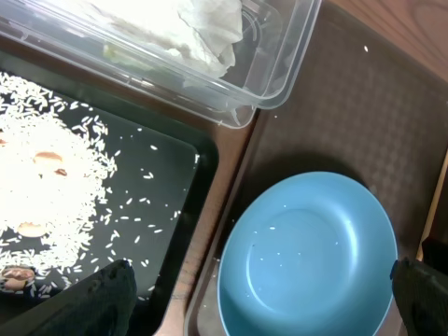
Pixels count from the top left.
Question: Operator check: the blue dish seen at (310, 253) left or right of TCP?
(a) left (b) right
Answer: b

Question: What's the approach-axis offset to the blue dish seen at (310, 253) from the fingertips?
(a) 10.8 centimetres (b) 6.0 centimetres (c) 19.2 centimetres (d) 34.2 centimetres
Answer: c

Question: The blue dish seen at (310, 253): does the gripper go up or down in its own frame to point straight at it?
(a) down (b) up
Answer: a

